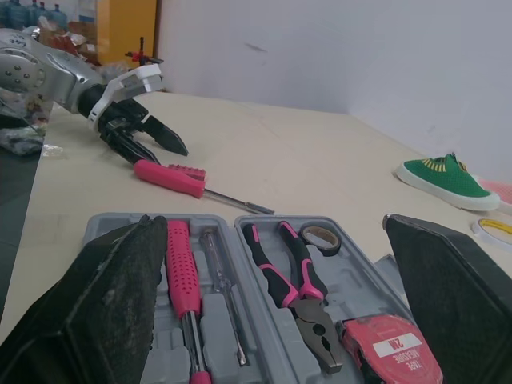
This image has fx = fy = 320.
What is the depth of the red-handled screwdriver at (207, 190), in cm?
37.3
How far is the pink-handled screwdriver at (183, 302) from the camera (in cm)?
21.7
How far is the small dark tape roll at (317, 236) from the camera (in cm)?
32.8
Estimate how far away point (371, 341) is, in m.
0.216
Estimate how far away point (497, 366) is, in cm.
5.7
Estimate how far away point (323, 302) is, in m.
0.252
